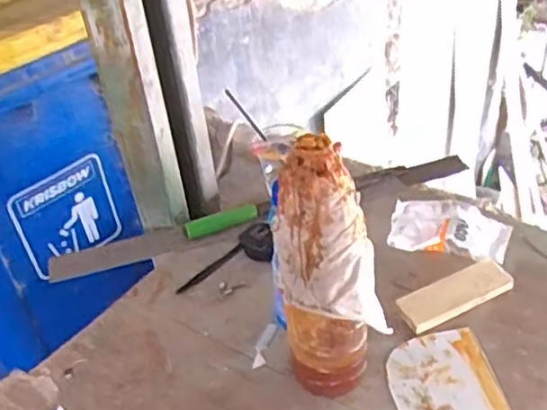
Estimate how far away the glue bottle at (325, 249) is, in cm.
64.3
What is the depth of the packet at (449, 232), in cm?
90.2
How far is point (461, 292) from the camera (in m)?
0.824
